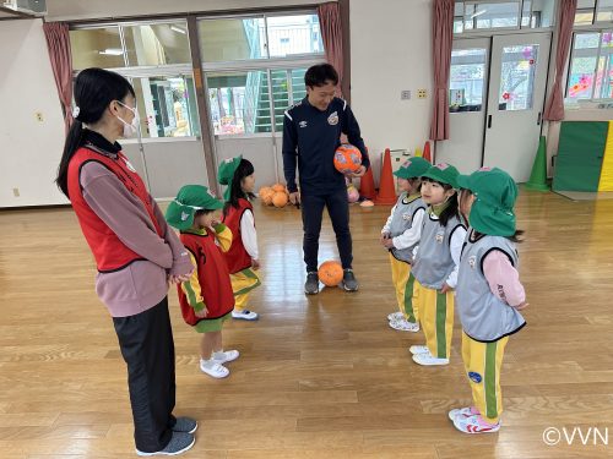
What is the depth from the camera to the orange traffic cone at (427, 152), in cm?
605.9
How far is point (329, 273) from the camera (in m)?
3.246
